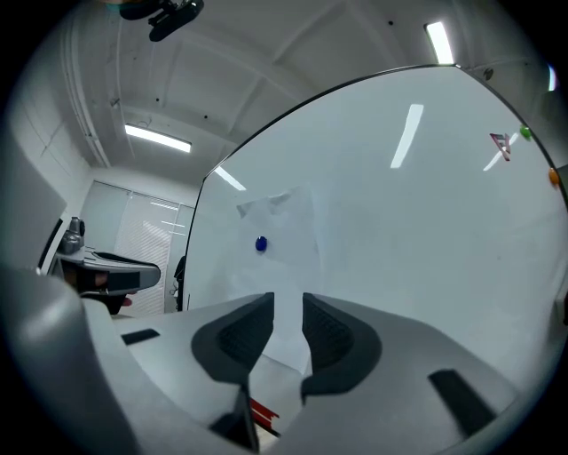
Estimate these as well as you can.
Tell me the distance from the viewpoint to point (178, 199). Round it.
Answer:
About 251cm.
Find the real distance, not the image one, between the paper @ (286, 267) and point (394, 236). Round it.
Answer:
Somewhere around 17cm.
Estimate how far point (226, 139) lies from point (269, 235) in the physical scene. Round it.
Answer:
Estimated: 296cm.
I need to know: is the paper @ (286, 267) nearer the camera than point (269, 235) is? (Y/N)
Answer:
Y.
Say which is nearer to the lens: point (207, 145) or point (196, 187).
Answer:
Point (207, 145) is closest.
